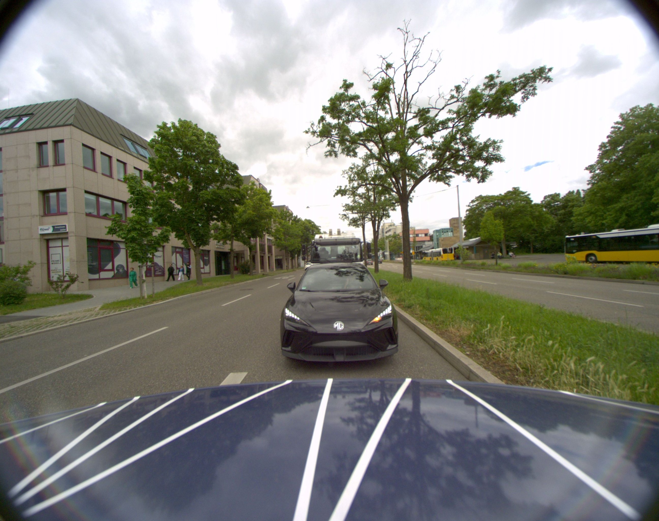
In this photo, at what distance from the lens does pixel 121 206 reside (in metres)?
19.2

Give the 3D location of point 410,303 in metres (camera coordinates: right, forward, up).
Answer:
(2.48, 7.23, -1.26)

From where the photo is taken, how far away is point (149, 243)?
446 inches

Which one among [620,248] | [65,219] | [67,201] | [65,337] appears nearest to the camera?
[65,337]

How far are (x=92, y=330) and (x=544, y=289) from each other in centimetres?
1716

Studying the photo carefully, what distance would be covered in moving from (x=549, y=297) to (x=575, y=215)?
86.0 feet

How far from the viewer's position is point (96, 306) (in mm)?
11057

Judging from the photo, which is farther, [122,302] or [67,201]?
[67,201]

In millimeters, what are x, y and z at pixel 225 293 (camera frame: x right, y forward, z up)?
(-6292, 13857, -1806)

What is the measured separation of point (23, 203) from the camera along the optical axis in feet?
51.6

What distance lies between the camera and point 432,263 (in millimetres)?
38480

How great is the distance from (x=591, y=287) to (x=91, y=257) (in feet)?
98.5

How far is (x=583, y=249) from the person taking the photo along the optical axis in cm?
2306

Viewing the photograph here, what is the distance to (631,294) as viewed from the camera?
29.1 feet

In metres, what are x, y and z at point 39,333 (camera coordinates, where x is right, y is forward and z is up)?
(-7.96, 6.32, -1.91)

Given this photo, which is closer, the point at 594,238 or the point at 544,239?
the point at 594,238

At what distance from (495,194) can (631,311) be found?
45.5 meters

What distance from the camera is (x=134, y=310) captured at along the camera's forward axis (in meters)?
8.92

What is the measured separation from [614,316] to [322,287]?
7.48m

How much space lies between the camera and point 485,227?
78.7 ft

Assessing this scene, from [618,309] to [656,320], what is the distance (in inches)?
48.2

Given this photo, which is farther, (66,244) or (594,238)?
(594,238)

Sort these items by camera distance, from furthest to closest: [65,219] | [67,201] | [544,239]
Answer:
1. [544,239]
2. [67,201]
3. [65,219]
